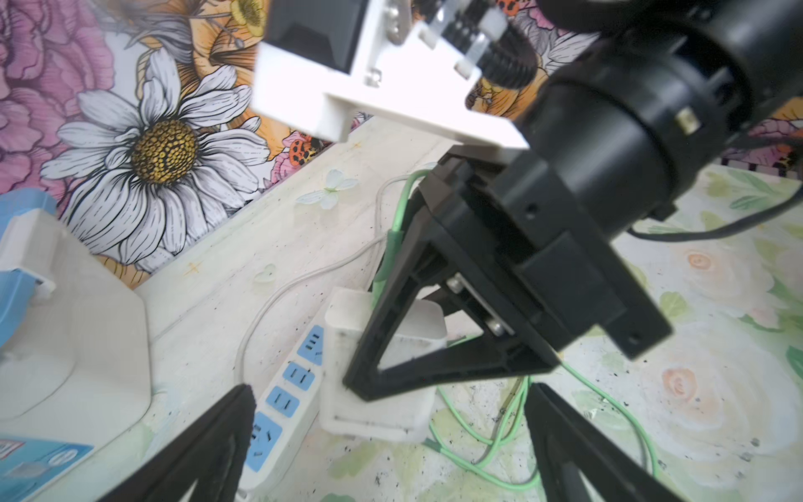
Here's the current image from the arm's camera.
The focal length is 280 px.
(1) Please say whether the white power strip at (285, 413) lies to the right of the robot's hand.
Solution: nope
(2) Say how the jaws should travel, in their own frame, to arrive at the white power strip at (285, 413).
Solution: left by 10.1 centimetres, down by 16.6 centimetres, forward by 10.6 centimetres
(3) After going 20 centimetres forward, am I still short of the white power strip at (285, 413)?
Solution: nope
